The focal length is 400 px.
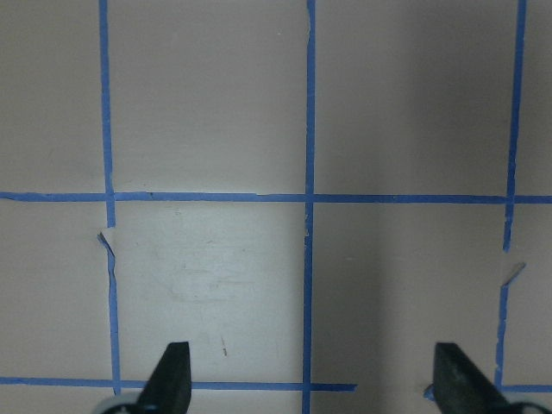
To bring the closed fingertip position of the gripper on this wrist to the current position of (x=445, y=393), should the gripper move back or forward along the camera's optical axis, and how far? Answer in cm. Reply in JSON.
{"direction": "back", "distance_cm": 2.6}

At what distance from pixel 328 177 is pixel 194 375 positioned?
0.302 metres

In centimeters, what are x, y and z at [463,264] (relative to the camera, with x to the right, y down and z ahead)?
(22.7, 6.8, 49.0)

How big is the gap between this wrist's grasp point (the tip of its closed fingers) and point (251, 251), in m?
0.335

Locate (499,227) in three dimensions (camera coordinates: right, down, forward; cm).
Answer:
(26.9, 2.3, 48.5)

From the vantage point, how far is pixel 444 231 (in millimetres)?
487

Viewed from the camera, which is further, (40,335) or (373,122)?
(40,335)

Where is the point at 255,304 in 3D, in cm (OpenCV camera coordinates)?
(-2.8, 11.9, 49.9)

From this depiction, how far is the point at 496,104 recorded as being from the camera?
0.472 meters

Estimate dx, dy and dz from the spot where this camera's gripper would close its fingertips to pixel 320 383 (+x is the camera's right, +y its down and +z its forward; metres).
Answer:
(0.041, 0.164, 0.347)

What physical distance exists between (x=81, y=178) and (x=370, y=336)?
40.6 centimetres

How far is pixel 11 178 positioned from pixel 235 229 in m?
0.281

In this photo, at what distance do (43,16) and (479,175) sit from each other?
21.66 inches

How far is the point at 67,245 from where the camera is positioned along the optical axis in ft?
1.621

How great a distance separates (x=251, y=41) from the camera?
1.533ft

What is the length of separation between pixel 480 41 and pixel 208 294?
17.45 inches

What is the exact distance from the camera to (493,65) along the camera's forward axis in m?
0.467

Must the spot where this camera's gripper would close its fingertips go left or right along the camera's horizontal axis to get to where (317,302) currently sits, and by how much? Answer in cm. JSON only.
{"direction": "right", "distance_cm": 3.7}

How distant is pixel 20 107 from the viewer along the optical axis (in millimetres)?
478

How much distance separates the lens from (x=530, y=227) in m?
0.485

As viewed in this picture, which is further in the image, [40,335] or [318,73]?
[40,335]

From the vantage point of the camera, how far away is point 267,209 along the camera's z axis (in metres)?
0.487

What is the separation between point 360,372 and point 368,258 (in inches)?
5.77

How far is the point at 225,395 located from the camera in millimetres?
511
